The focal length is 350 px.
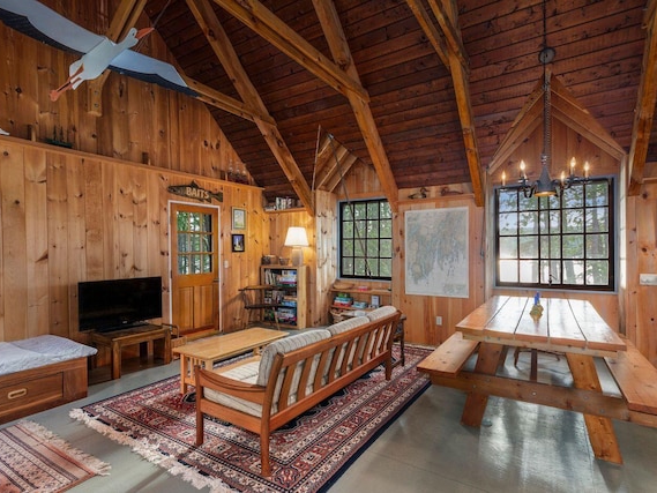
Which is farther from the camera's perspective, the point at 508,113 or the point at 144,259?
the point at 144,259

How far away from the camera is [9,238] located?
3.60 m

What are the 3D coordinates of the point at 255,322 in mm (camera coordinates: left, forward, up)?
(1323, 6400, -1391)

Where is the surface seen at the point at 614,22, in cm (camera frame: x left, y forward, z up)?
(-248, 299, 194)

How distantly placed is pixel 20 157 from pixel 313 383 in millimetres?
3814

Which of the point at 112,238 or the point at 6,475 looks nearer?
the point at 6,475

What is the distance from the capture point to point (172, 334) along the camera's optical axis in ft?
15.3

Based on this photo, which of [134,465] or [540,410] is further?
[540,410]

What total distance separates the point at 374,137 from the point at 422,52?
1.12 meters

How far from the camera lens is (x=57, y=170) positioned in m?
3.95

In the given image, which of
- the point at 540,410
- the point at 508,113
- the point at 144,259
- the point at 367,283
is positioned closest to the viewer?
the point at 540,410

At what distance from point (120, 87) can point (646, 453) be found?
20.9ft

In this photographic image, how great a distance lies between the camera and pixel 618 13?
2943mm

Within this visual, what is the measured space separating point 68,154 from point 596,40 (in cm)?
552

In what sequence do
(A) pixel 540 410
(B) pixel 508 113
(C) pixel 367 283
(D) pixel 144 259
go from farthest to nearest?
(C) pixel 367 283 > (D) pixel 144 259 > (B) pixel 508 113 > (A) pixel 540 410

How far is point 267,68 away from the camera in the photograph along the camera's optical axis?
473 centimetres

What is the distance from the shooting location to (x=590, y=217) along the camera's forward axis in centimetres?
436

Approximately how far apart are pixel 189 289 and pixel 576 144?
566 cm

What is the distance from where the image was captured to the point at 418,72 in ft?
12.8

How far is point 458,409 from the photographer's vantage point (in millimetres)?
2998

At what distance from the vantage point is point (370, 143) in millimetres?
4555

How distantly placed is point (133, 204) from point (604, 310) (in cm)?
608

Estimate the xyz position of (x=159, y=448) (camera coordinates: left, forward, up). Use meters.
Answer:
(1.16, 2.43, -1.40)
